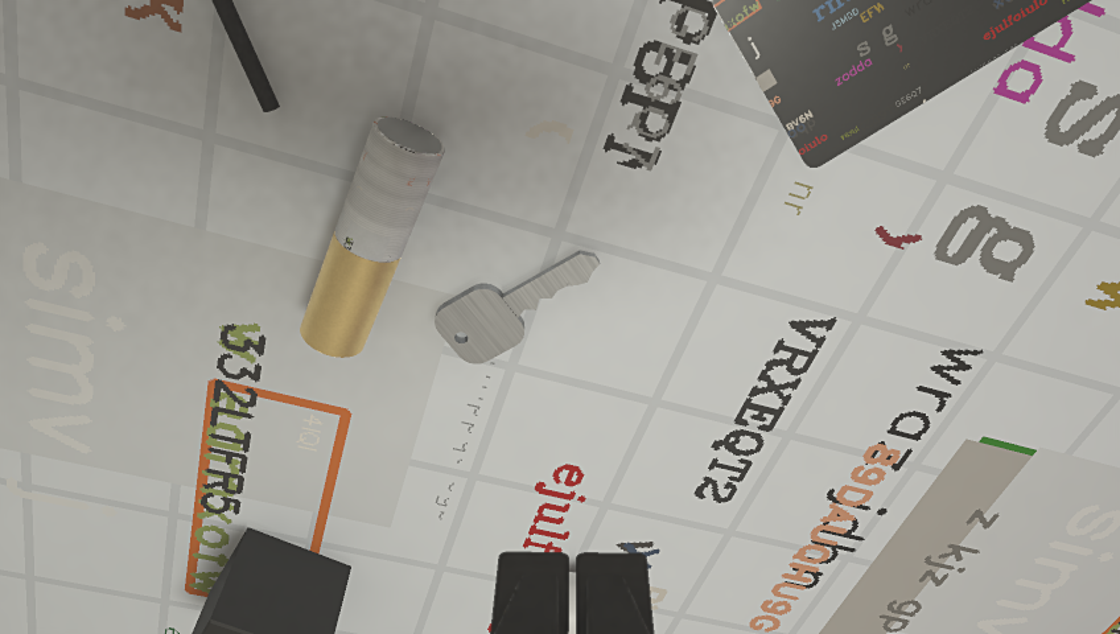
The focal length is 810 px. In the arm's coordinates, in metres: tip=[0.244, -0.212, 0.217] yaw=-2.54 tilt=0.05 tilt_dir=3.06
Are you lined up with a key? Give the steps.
Key: pixel (502, 312)
Spot straight below the gripper: (557, 210)
Error right in the picture ≈ -0.015 m
Error up in the picture ≈ -0.029 m
Picture right, in the arm's axes = (cos(yaw), sin(yaw)) = (cos(-2.54), sin(-2.54)) = (-0.824, -0.566)
Picture up, in the arm's axes = (-sin(yaw), cos(yaw)) = (0.566, -0.824)
Move = error right · picture right + error up · picture up = -0.015 · (-0.824, -0.566) + (-0.029) · (0.566, -0.824) = (-0.004, 0.032) m
Target = tip + move = (0.244, -0.212) + (-0.004, 0.032) = (0.240, -0.180) m
Distance to move = √((-0.004)² + 0.032²) = 0.032 m
Lined up (within 0.02 m)? 0.032 ≥ 0.02, so no
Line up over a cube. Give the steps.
Cube: pixel (275, 591)
Spot straight below the gripper: (557, 210)
Error right in the picture ≈ -0.095 m
Error up in the picture ≈ -0.125 m
Picture right, in the arm's axes = (cos(yaw), sin(yaw)) = (cos(-2.54), sin(-2.54)) = (-0.824, -0.566)
Picture up, in the arm's axes = (-sin(yaw), cos(yaw)) = (0.566, -0.824)
Move = error right · picture right + error up · picture up = -0.095 · (-0.824, -0.566) + (-0.125) · (0.566, -0.824) = (0.008, 0.157) m
Target = tip + move = (0.244, -0.212) + (0.008, 0.157) = (0.252, -0.055) m
Distance to move = √(0.008² + 0.157²) = 0.157 m
Lined up already (within 0.02 m)? 0.157 ≥ 0.02, so no
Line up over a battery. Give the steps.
Battery: pixel (370, 235)
Spot straight below the gripper: (557, 210)
Error right in the picture ≈ -0.047 m
Error up in the picture ≈ 0.003 m
Picture right, in the arm's axes = (cos(yaw), sin(yaw)) = (cos(-2.54), sin(-2.54)) = (-0.824, -0.566)
Picture up, in the arm's axes = (-sin(yaw), cos(yaw)) = (0.566, -0.824)
Move = error right · picture right + error up · picture up = -0.047 · (-0.824, -0.566) + 0.003 · (0.566, -0.824) = (0.040, 0.024) m
Target = tip + move = (0.244, -0.212) + (0.040, 0.024) = (0.284, -0.188) m
Distance to move = √(0.040² + 0.024²) = 0.047 m
Lined up already (within 0.02 m)? 0.047 ≥ 0.02, so no
